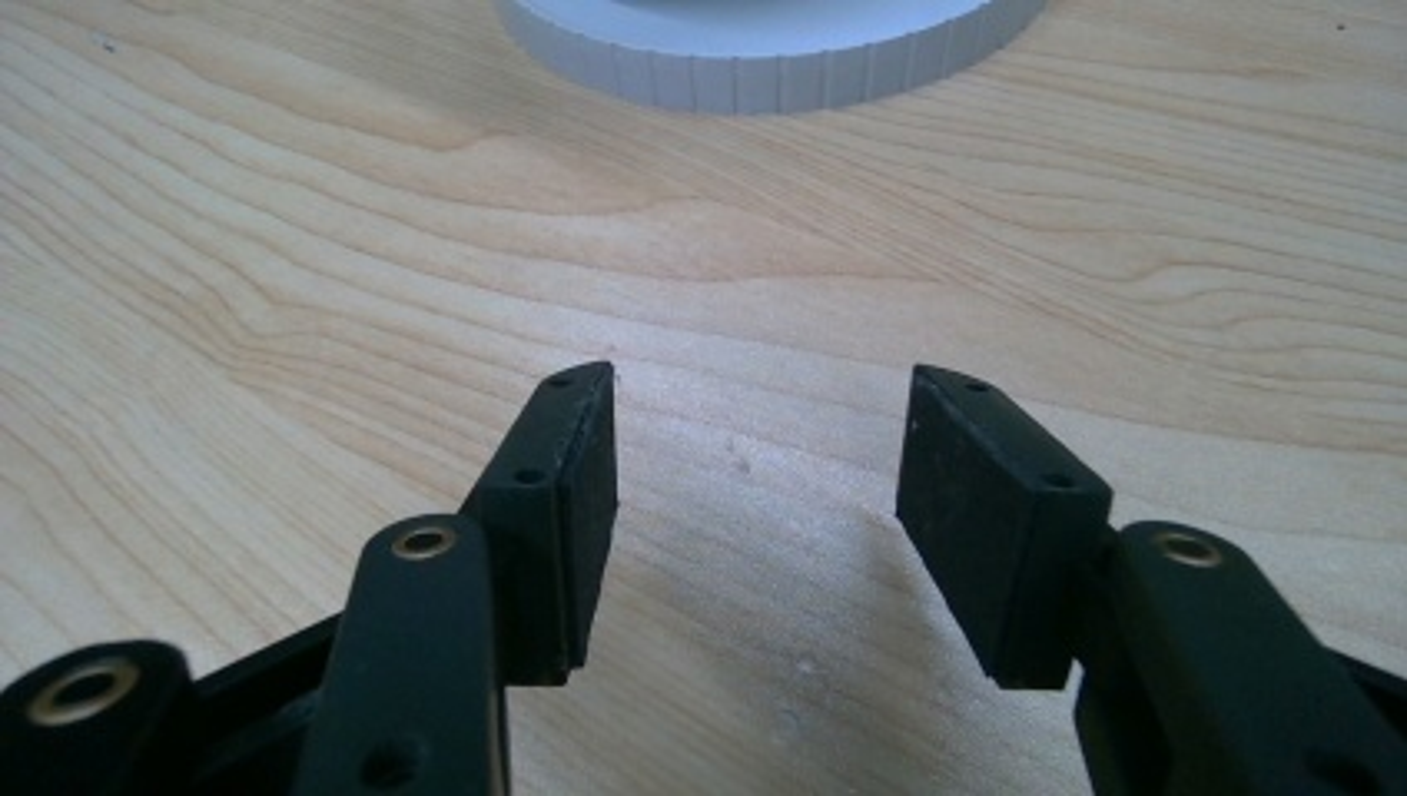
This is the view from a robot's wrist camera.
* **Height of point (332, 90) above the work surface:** 0.0 cm
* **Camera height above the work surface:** 11.4 cm
